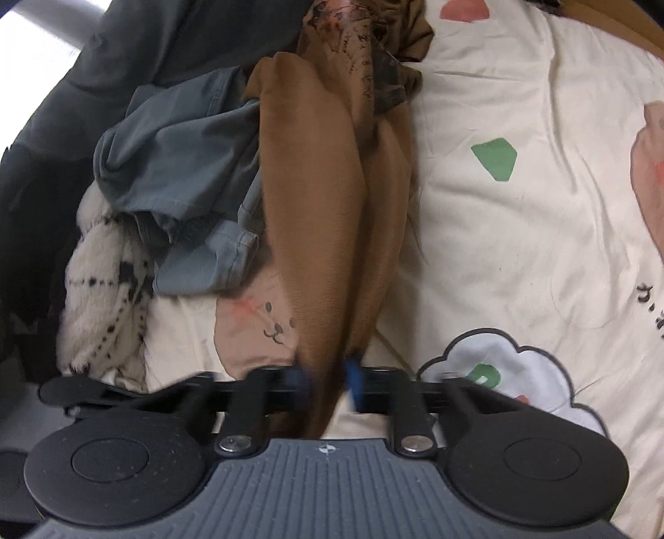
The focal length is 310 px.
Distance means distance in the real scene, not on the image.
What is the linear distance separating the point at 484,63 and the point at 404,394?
37.4cm

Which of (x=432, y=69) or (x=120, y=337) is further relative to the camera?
(x=120, y=337)

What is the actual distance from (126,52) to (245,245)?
42.5cm

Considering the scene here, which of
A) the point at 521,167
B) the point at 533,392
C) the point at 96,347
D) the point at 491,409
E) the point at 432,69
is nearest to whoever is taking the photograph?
the point at 491,409

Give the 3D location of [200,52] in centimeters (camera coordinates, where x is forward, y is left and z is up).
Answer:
(37.7, 21.2, 38.0)

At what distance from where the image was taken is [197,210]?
37.6 centimetres

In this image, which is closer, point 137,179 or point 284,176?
point 284,176

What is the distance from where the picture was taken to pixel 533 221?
0.205 m

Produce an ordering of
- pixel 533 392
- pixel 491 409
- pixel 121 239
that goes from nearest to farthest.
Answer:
pixel 491 409
pixel 533 392
pixel 121 239

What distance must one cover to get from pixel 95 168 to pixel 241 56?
0.311 metres

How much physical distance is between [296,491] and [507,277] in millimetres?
218

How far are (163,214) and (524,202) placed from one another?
1.422 ft

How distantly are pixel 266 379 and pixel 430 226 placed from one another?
0.213m

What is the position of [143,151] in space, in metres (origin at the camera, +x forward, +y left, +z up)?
(0.383, 0.282, 0.197)

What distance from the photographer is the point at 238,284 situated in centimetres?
35.8

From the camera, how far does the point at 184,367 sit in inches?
14.53

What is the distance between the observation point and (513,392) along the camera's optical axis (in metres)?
0.178

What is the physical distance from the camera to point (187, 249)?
1.450 feet

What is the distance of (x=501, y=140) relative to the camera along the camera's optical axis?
23.5 cm

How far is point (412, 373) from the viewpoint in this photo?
22.6 centimetres

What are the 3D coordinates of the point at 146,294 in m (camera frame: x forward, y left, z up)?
(0.467, 0.312, -0.026)

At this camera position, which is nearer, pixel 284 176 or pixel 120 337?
pixel 284 176

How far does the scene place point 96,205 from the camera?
1.355ft
